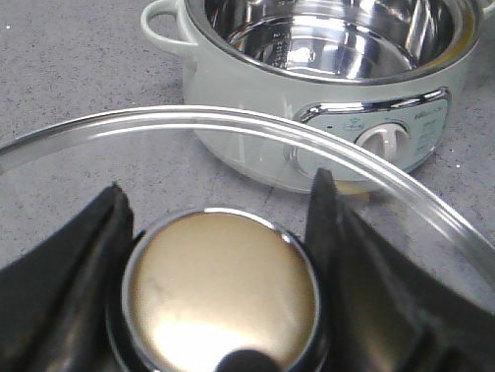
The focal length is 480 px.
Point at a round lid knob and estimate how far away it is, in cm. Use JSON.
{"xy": [221, 283], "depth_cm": 9.5}
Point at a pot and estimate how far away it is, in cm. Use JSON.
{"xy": [339, 32], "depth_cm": 49.6}
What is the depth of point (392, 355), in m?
0.07
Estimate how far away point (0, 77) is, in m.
0.52
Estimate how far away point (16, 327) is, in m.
0.07
